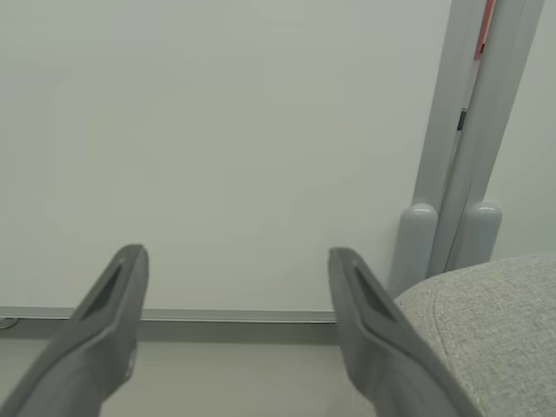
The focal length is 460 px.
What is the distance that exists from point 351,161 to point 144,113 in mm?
228

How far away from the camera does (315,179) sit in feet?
1.72

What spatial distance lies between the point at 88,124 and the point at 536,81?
45.8 cm

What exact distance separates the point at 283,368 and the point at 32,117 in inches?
17.98

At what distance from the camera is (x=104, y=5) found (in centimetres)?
43.3

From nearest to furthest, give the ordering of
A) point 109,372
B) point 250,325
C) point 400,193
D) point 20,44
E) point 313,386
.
point 109,372 < point 20,44 < point 400,193 < point 313,386 < point 250,325

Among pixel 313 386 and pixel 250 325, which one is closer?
pixel 313 386

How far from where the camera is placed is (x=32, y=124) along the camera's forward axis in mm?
478

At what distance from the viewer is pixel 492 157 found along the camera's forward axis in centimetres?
52.0

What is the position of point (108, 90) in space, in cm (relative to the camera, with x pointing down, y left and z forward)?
(-12.4, 17.6, 46.8)

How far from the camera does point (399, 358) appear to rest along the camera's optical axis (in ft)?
0.26

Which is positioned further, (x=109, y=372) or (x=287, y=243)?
(x=287, y=243)

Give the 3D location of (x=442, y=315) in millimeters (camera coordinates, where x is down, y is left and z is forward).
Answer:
(55, -84, 240)

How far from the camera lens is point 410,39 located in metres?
0.47

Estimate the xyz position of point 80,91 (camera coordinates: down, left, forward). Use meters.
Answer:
(-0.124, 0.205, 0.466)

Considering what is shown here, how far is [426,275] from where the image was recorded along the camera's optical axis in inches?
22.52

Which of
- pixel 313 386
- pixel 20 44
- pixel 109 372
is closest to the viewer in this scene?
pixel 109 372

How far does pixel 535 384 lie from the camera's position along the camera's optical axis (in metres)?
0.18

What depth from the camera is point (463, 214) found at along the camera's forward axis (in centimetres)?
54.6

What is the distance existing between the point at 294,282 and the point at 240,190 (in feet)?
0.48

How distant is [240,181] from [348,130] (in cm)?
12.8

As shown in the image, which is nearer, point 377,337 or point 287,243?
point 377,337

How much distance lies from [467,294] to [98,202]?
1.379 ft
